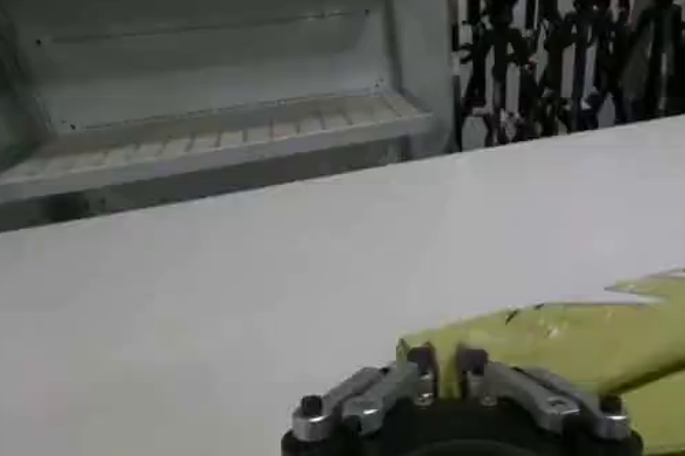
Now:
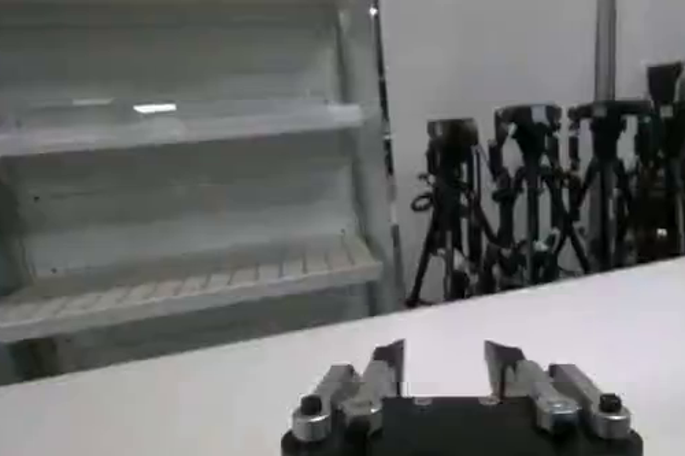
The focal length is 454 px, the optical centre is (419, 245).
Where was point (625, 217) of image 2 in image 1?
[672, 72]
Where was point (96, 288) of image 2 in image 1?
[127, 142]
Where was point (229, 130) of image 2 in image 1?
out of view
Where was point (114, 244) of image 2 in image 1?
[132, 98]
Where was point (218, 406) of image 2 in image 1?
[346, 226]
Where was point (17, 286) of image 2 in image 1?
[37, 143]
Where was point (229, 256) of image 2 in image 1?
[260, 111]
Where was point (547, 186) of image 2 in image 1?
[596, 37]
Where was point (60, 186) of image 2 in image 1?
[62, 27]
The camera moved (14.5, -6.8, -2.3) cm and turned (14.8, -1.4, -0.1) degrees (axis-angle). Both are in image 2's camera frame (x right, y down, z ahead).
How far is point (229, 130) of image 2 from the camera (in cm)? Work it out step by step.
Same point in image 1: out of view, so can't triangulate
Estimated depth ≈ 95.5 cm
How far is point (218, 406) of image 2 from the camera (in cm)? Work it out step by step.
Same point in image 1: (346, 226)
Lens distortion: small
Without the rotation = (346, 226) rotated by (-14.8, 1.4, 0.1) degrees = (356, 345)
Parallax in x = 356 - 218 = 138 px
Pixels from centre = 356 - 419 = -63 px
Depth = (focal length * move right - pixels from centre * move ahead) / parallax = (454 * 14.5 - (-63) * (-2.3)) / 138 = (6583 - 144.9) / 138 = 6438.1 / 138 = 46.7 cm
